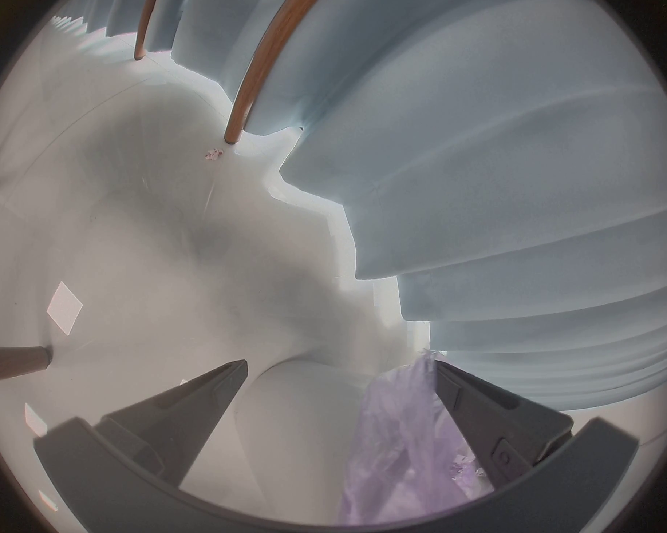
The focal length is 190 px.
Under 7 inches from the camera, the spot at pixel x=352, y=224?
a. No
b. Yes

a

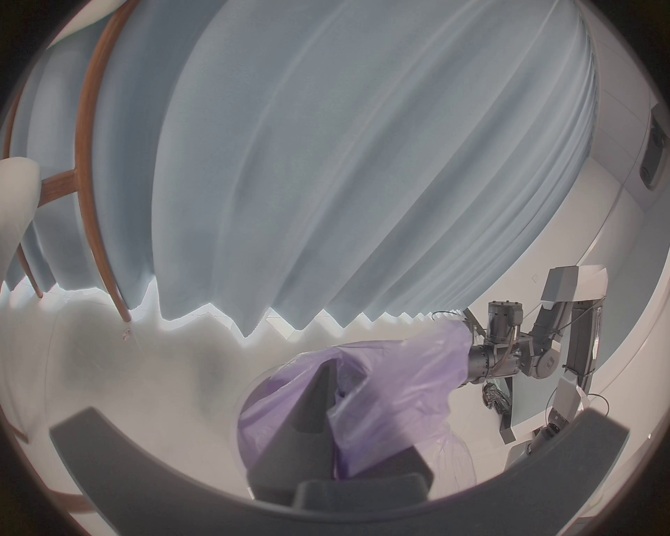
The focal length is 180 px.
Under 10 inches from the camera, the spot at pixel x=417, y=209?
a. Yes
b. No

b

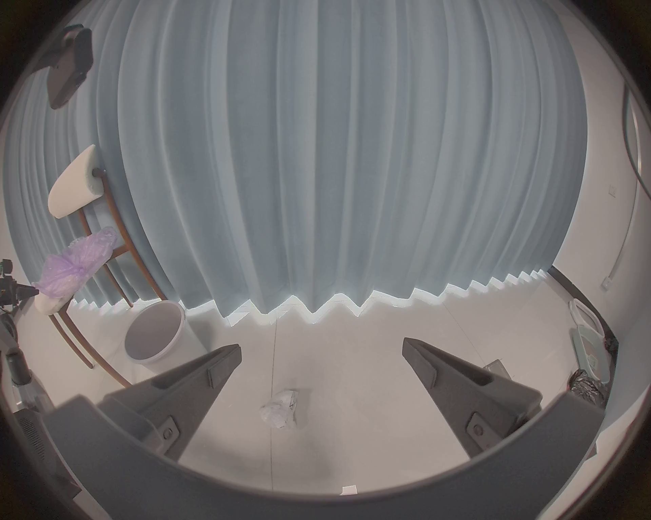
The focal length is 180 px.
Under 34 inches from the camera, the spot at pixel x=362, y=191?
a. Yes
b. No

a

